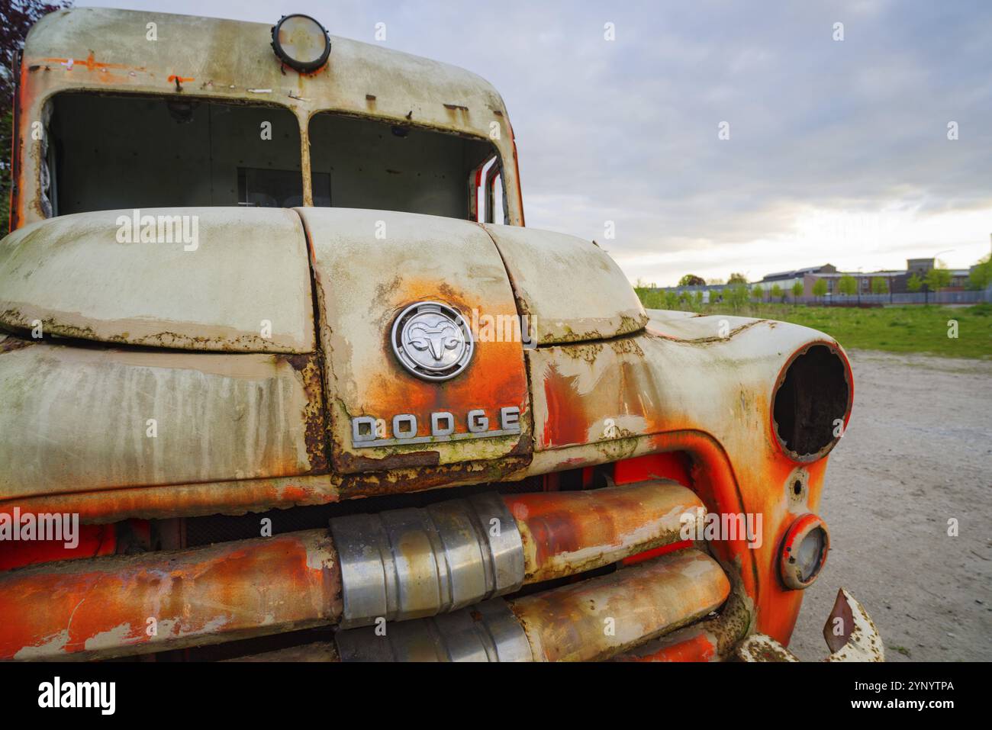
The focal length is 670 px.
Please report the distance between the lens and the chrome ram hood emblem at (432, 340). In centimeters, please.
106.3 cm
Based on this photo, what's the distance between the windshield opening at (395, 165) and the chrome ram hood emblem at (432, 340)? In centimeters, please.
131.9 cm
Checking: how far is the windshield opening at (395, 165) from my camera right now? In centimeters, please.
220.7 cm
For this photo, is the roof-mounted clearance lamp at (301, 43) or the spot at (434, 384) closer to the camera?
The spot at (434, 384)
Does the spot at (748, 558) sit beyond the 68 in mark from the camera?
No
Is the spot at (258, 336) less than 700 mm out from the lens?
No
